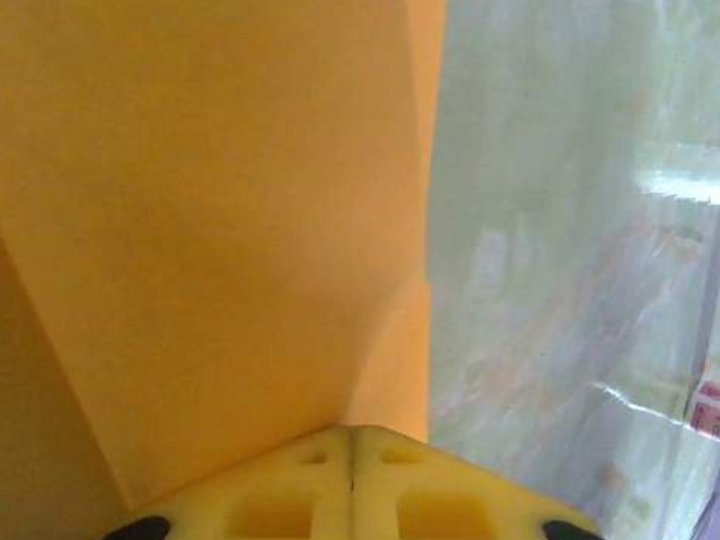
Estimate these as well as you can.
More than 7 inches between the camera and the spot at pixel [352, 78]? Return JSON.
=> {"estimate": false}
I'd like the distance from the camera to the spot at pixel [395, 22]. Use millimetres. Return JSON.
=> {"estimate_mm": 79}
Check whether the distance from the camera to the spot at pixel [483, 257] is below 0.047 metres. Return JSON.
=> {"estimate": false}
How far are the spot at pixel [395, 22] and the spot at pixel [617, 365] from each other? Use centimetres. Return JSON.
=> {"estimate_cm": 16.6}
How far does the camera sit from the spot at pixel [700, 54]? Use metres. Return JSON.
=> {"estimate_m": 0.185}
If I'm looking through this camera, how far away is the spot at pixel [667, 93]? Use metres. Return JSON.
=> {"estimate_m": 0.171}
